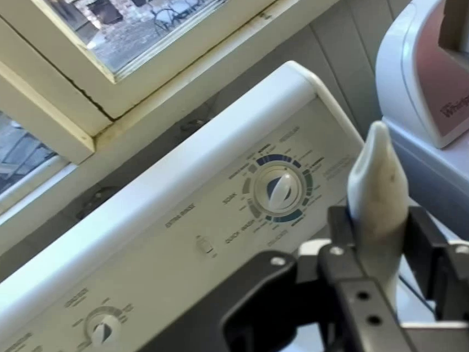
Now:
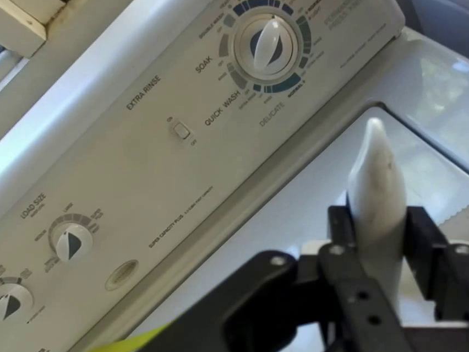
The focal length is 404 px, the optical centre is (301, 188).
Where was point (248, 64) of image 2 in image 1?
[263, 201]
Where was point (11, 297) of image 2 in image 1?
out of view
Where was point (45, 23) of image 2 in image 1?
[93, 136]
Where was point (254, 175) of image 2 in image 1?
hidden
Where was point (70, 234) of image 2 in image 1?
[105, 324]
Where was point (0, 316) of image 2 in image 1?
out of view
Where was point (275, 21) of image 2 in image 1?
[287, 171]
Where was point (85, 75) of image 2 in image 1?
[137, 199]
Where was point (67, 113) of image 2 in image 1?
[120, 228]
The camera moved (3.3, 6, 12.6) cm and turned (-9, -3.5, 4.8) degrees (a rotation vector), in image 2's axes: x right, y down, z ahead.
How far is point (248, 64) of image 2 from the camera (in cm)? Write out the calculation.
Match in image 1: (263, 201)
Lens distortion: small
Corrected for the turn = (263, 201) rotated by (9, 3.5, -4.8) degrees = (286, 140)
Parallax in y = 140 - 64 = 76 px
Pixels from centre = 140 - 188 = -48 px
Depth = (focal length × move down - pixels from centre × move ahead) / parallax = (404 × 6 - (-48) × 12.6) / 76 = (2424 - (-604.8)) / 76 = 3028.8 / 76 = 39.9 cm
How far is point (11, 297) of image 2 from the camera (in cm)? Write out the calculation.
Match in image 1: out of view, so can't triangulate
Depth by eye ≈ 41.8 cm
